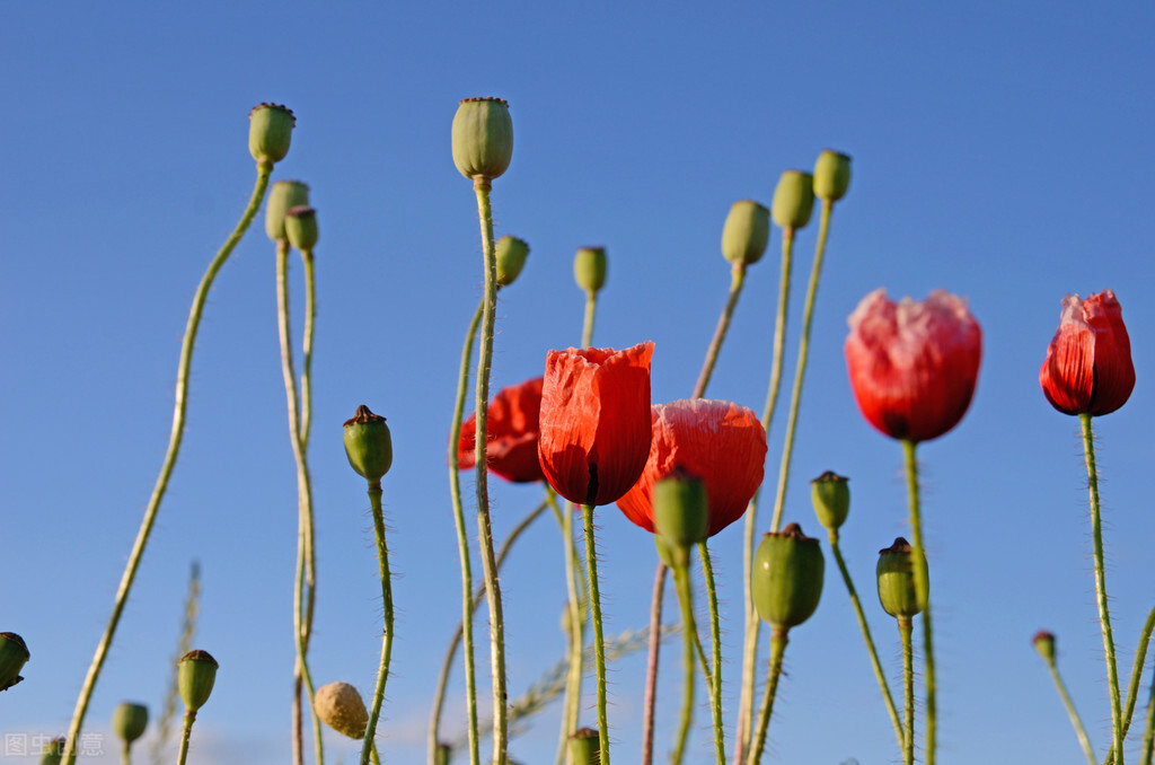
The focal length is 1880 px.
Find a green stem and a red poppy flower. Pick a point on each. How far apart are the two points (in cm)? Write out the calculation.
Green stem: at (867, 638), depth: about 44.6 cm
Red poppy flower: at (594, 421), depth: about 39.1 cm
Offset in the image plane: about 8.4 cm
Depth offset = 44.6 - 39.1 = 5.5 cm
Straight-line distance = sqrt(offset in the image plane^2 + depth offset^2) = sqrt(8.4^2 + 5.5^2) = 10.0 cm
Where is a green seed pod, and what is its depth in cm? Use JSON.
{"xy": [786, 577], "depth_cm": 34.3}
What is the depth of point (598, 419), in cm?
39.1
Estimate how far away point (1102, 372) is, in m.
0.440
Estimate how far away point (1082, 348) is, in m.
0.442
